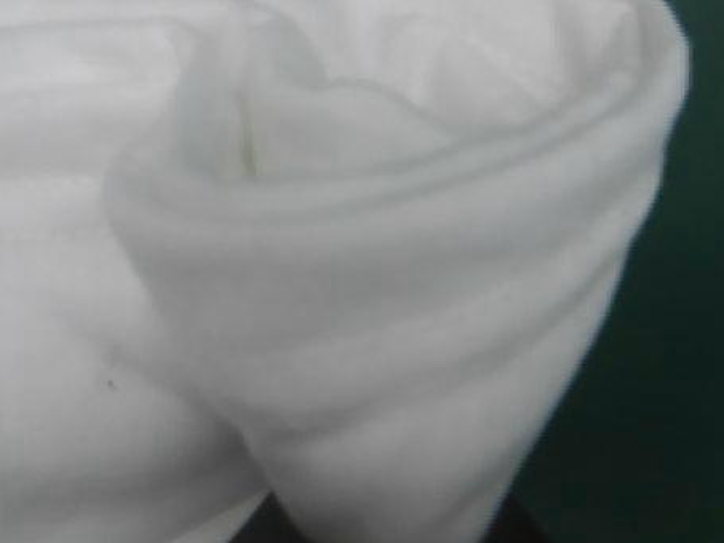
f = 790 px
1. the depth at the spot at pixel (619, 484)? Answer in cm. Format: JSON
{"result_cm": 11.7}
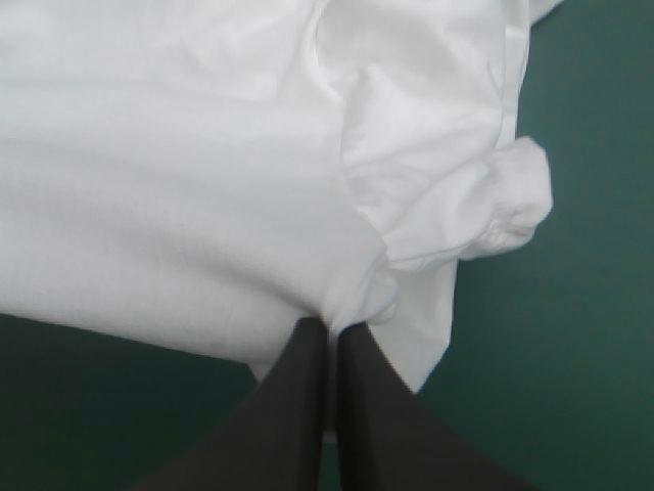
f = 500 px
2. the depth at the spot at pixel (152, 395)? Answer in cm. Format: JSON
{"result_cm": 28.3}
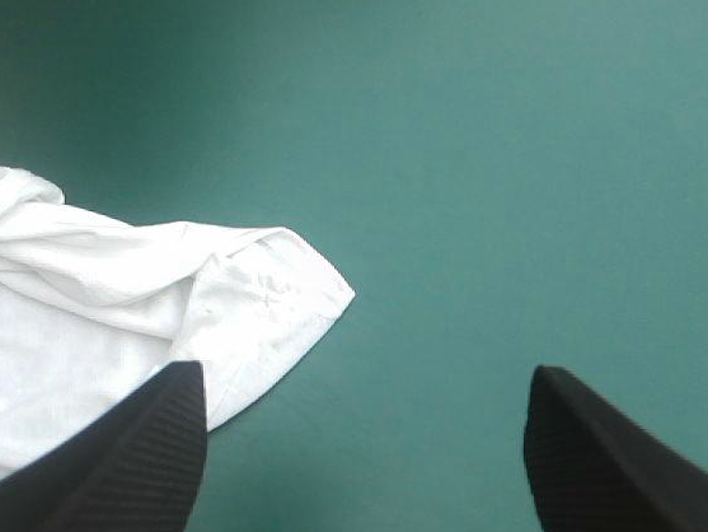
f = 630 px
3. the depth at the spot at pixel (614, 57)? Answer in cm. Format: JSON
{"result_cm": 51.9}
